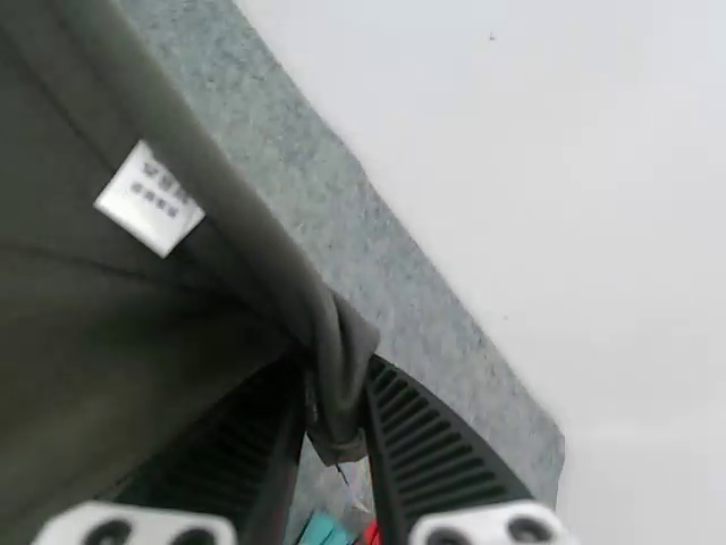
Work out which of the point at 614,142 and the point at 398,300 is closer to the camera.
point at 614,142
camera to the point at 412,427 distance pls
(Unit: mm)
101
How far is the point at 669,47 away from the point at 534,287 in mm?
200
